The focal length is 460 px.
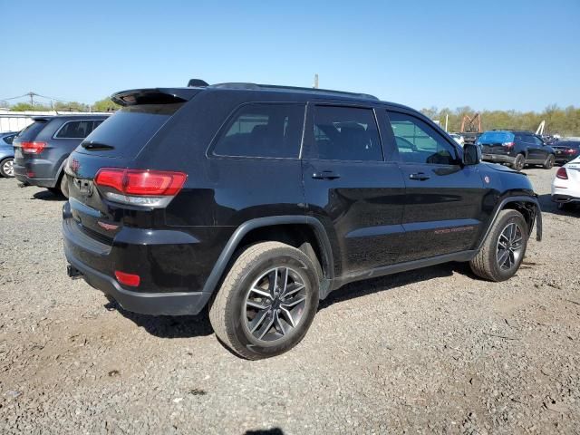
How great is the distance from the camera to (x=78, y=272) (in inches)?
130

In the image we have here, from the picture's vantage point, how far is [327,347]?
3.41m

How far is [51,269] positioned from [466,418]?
14.2 feet

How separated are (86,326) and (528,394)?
3215 mm

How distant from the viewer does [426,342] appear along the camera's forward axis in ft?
11.7

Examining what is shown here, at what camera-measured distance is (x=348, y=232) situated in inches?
138

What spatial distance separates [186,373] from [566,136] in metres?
84.4

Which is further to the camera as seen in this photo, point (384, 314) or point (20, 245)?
point (20, 245)

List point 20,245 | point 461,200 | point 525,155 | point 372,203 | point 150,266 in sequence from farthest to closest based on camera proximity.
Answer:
1. point 525,155
2. point 20,245
3. point 461,200
4. point 372,203
5. point 150,266

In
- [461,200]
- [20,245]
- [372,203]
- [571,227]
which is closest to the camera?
[372,203]

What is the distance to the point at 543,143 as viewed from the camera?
2056cm

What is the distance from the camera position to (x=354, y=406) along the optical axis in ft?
8.91

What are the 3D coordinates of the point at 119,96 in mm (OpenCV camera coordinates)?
(-1297, -919, 3459)

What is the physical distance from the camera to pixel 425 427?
2557 millimetres

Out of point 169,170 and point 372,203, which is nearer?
point 169,170

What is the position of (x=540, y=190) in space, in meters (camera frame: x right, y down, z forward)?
(7.32, -0.78, 13.31)

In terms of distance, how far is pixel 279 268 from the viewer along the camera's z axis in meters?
3.17

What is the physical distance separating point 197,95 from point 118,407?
6.55ft

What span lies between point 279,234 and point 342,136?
0.96 m

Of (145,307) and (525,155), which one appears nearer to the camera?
(145,307)

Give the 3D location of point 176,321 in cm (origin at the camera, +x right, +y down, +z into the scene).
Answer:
(-94, 86, 378)

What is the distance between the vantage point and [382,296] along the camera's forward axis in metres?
4.45

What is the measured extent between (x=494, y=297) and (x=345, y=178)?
7.36 feet
